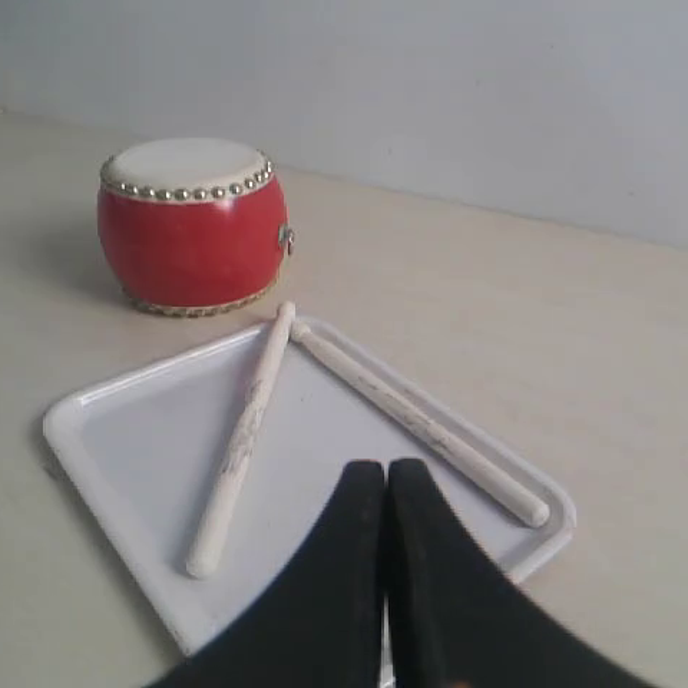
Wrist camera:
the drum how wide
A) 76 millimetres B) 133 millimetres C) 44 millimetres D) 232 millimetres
B

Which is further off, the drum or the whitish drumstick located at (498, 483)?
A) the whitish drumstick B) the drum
B

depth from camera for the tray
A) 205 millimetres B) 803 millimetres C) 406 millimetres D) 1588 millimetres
C

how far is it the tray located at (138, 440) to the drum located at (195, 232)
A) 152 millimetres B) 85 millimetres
A

